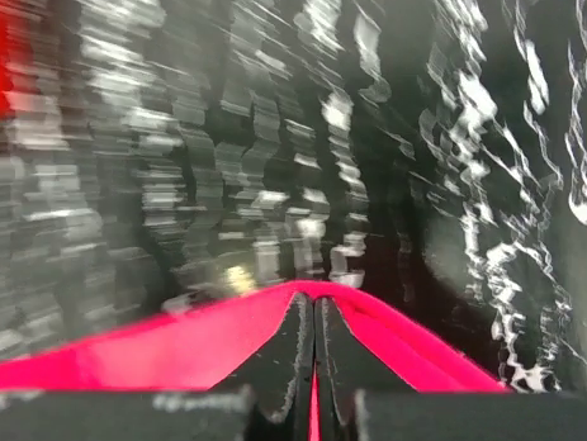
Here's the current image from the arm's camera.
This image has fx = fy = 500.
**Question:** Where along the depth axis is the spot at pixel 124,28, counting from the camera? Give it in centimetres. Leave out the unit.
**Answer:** 51.1

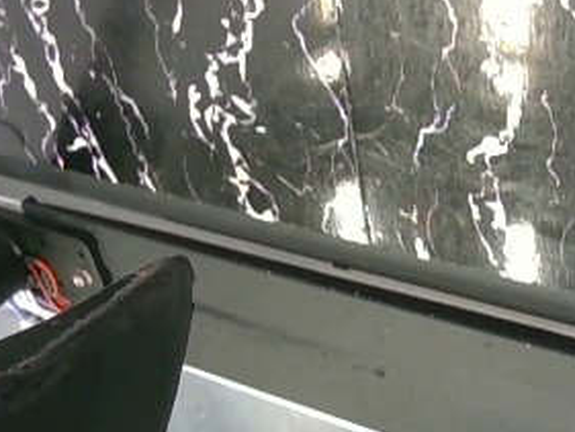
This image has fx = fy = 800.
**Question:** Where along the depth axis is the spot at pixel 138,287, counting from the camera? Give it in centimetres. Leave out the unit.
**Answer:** 13.0

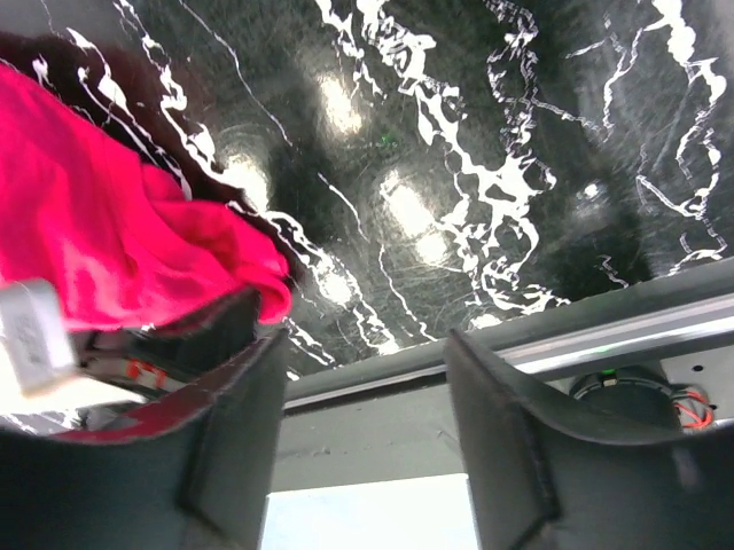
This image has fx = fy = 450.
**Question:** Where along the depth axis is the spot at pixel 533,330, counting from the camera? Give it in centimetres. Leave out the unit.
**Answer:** 30.7

